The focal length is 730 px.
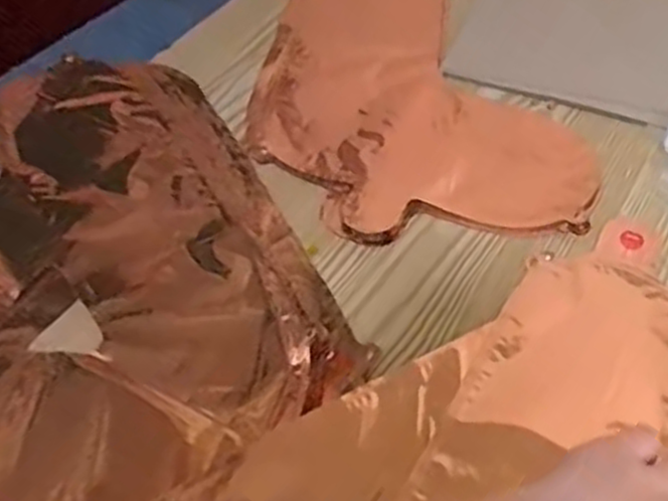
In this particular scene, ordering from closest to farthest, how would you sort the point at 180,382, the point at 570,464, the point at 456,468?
the point at 570,464, the point at 456,468, the point at 180,382

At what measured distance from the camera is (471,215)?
0.496m

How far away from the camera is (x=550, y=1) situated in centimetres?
63.7

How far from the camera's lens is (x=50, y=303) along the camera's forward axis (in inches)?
19.34

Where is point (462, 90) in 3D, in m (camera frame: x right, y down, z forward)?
(0.106, -0.131, 0.573)

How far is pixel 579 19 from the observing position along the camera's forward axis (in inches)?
24.49

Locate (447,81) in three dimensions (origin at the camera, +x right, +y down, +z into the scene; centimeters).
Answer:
(9.5, -13.9, 58.1)

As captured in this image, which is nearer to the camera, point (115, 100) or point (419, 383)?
point (419, 383)

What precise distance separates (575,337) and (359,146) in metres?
0.213

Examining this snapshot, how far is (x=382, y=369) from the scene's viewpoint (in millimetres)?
428

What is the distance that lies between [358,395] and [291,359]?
0.045m

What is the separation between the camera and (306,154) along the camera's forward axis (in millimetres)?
538

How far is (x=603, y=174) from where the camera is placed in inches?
19.71

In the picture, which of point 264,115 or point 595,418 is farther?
point 264,115

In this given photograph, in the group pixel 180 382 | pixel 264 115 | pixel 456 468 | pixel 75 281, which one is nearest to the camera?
pixel 456 468

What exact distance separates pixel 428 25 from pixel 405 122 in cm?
12.4

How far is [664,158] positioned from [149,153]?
382 mm

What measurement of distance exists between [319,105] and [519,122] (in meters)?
0.158

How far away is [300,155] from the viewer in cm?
54.0

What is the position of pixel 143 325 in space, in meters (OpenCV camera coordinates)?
(-0.110, 0.042, 0.469)

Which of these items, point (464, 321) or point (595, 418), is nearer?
point (595, 418)

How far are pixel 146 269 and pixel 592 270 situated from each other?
286mm

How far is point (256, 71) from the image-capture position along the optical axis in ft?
2.013
